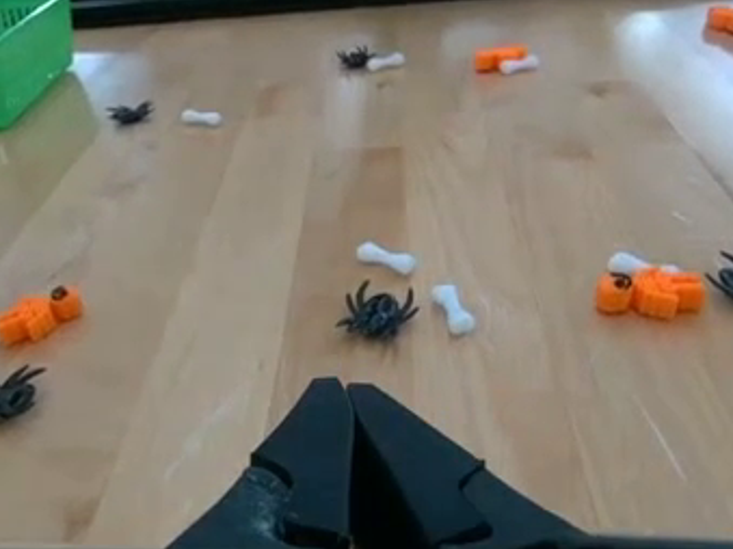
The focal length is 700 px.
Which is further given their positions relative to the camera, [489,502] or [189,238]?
[189,238]

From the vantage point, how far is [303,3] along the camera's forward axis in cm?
60.5

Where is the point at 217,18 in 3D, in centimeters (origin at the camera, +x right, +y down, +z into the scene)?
(-13.2, -22.5, 61.3)

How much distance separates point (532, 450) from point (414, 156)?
0.201m

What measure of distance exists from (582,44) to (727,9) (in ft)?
0.321

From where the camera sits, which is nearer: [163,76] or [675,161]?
[675,161]

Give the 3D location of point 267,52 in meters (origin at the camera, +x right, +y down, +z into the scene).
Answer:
(-0.076, -0.166, 0.527)

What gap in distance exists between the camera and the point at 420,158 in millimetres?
370

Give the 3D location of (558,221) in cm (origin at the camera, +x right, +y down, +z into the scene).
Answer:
(8.1, -2.2, 31.5)

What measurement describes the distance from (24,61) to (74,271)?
0.230 metres

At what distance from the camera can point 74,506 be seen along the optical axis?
18.9 centimetres

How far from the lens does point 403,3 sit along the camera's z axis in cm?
60.5

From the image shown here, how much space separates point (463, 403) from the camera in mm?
221

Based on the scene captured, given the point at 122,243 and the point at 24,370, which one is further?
the point at 122,243

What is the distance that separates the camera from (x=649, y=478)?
198 mm

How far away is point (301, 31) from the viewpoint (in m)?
0.561

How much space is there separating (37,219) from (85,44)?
0.303m

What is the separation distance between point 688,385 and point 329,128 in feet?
0.804

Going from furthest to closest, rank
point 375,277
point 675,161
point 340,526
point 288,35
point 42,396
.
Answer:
point 288,35 > point 675,161 > point 375,277 > point 42,396 > point 340,526

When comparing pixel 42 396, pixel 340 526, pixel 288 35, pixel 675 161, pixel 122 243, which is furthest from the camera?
pixel 288 35

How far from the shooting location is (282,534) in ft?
0.195

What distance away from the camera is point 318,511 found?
0.211 ft

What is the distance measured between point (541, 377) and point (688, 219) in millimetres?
124
